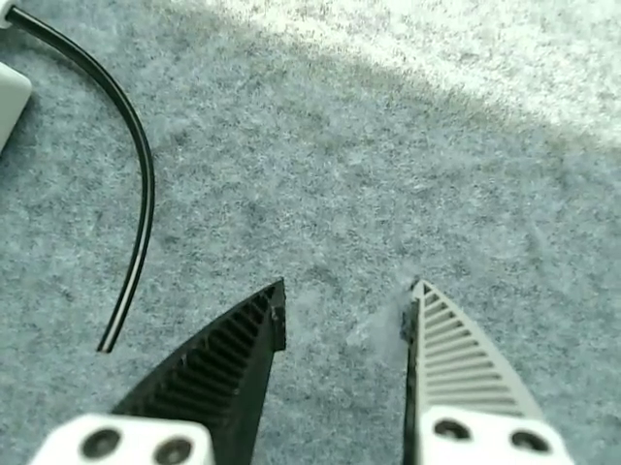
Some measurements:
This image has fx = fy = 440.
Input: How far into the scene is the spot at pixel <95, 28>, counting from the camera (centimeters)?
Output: 15.0 centimeters
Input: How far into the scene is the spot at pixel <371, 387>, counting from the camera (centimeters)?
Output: 15.7 centimeters
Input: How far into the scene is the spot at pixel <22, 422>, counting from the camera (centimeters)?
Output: 15.4 centimeters
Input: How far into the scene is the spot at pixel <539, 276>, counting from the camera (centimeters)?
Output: 15.7 centimeters
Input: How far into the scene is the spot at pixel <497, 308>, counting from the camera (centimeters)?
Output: 15.8 centimeters
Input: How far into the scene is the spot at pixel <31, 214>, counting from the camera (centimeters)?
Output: 15.1 centimeters
